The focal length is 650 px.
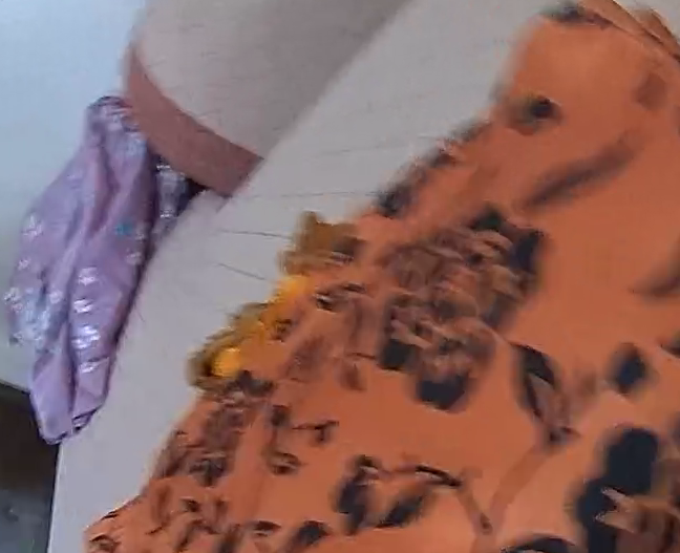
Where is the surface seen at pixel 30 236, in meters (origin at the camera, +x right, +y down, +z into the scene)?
(-0.523, -0.093, 1.020)

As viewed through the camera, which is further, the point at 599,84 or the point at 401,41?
the point at 401,41

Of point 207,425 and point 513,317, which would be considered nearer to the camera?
point 513,317

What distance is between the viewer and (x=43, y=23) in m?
0.946

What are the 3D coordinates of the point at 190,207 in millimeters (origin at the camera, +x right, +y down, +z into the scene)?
(-197, -97, 844)

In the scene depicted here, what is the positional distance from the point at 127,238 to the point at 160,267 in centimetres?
6.8

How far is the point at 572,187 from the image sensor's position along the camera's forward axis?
0.651 feet

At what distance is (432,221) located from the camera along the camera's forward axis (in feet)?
0.908

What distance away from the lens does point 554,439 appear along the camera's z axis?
15.7 centimetres

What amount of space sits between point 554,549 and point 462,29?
14.43 inches

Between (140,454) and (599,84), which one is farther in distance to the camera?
(140,454)

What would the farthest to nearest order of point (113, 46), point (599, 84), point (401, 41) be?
1. point (113, 46)
2. point (401, 41)
3. point (599, 84)

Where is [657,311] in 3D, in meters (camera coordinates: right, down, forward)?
(0.077, 0.006, 0.145)

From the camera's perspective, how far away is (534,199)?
0.213 meters

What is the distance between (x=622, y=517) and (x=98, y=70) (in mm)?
1091

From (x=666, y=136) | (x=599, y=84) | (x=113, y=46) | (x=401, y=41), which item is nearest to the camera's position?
(x=666, y=136)

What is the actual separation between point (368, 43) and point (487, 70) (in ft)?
0.973

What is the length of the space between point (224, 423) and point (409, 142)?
196mm

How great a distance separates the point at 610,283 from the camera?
0.164 meters

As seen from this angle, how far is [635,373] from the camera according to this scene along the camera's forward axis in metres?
0.144

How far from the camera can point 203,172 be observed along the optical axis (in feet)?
2.542

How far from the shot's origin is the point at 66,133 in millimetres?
1103

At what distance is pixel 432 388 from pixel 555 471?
0.065 m
